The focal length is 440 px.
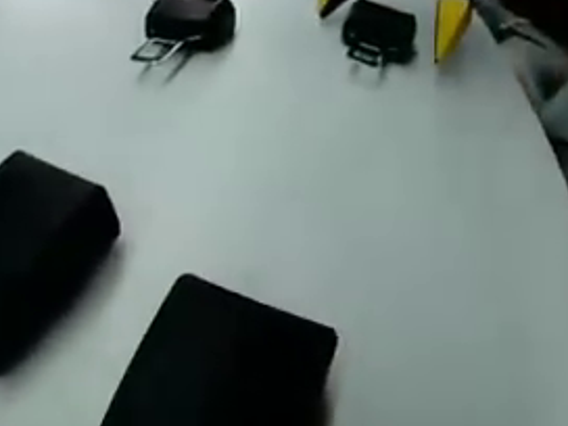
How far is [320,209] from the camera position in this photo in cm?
18.3

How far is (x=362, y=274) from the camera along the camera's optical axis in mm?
165

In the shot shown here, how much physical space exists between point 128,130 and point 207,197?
0.060 meters

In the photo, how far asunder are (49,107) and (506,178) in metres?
0.249

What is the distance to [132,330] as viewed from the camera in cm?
13.5

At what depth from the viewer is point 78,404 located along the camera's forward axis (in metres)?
0.115

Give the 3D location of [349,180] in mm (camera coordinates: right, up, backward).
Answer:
(30, 14, -197)

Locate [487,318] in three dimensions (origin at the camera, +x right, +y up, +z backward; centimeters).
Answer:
(8.2, -3.9, -15.9)

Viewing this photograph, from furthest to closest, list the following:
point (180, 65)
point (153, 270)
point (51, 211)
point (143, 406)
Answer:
point (180, 65) > point (153, 270) > point (51, 211) > point (143, 406)

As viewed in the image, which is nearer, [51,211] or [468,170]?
[51,211]

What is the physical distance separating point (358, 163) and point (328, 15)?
0.577 ft

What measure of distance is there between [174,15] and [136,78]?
51 millimetres

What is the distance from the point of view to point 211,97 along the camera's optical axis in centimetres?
22.8

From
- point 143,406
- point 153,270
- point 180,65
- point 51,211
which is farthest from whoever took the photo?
point 180,65

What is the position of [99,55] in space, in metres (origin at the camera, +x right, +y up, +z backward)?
(-0.113, 0.102, -0.250)

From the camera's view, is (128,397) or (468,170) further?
(468,170)

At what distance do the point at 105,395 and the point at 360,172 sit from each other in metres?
0.143

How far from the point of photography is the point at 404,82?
266mm

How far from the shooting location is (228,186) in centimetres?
18.4

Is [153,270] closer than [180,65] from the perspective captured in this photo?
Yes

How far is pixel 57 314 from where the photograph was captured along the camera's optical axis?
0.438 ft

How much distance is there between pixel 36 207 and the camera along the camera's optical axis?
12.6cm

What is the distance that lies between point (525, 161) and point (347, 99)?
4.40 inches
